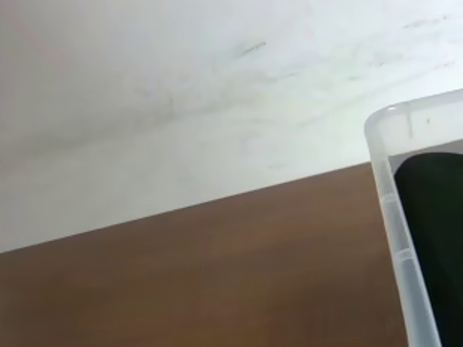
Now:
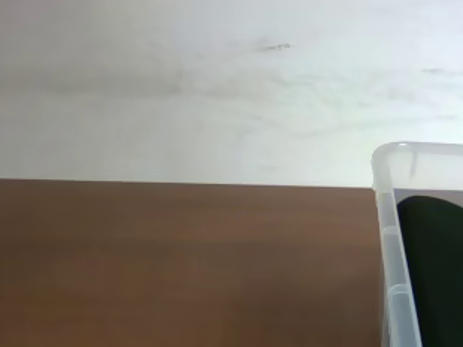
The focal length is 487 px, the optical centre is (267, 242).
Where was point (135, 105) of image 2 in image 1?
[137, 142]
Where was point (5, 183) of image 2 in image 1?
[40, 247]
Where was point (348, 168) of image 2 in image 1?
[356, 144]
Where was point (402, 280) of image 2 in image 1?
[405, 245]
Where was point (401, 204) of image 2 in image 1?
[399, 168]
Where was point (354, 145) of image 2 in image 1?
[357, 120]
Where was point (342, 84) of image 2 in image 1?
[328, 64]
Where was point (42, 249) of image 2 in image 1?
[85, 300]
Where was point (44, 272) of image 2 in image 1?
[90, 322]
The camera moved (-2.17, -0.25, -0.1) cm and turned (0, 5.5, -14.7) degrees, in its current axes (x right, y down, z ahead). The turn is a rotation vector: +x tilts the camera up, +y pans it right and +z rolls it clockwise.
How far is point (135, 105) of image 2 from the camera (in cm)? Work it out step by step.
Match in image 1: (137, 142)
Lens distortion: small
With the camera's turn undone = (137, 142) rotated by (0, -5.5, 14.7) degrees = (117, 103)
Shift in x = 117 - 135 = -18 px
Pixels from centre = 117 - 267 = -150 px
Depth = (focal length * move right - pixels from centre * move ahead) / shift = (487 * (-2.17) - (-150) * (-0.1)) / (-18) = (-1056.79 - 15) / (-18) = -1071.79 / (-18) = 59.5 cm
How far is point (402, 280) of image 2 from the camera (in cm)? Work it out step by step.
Match in image 1: (405, 245)
Lens distortion: small
With the camera's turn undone = (405, 245) rotated by (0, -5.5, 14.7) degrees = (351, 273)
Shift in x = 351 - 402 = -51 px
Pixels from centre = 351 - 267 = 84 px
Depth = (focal length * move right - pixels from centre * move ahead) / shift = (487 * (-2.17) - 84 * (-0.1)) / (-51) = (-1056.79 - (-8.4)) / (-51) = -1048.39 / (-51) = 20.6 cm
